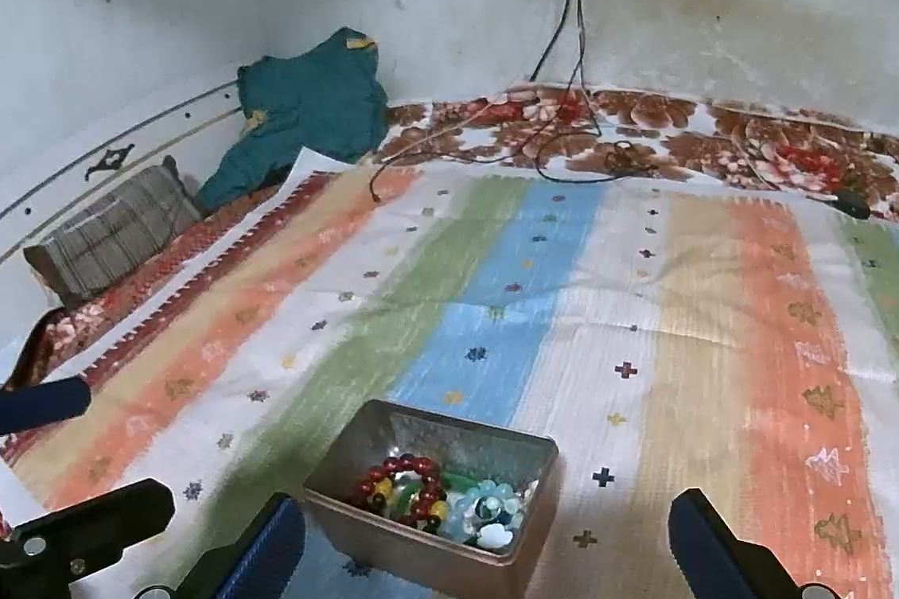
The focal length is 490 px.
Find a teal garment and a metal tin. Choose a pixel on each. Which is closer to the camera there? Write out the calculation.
Teal garment: pixel (321, 99), depth ≈ 97.8 cm
Metal tin: pixel (383, 429), depth ≈ 35.5 cm
Compare the depths: 35.5 < 97.8
Answer: metal tin
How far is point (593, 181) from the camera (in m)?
0.756
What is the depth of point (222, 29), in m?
0.941
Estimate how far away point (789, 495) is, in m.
0.310
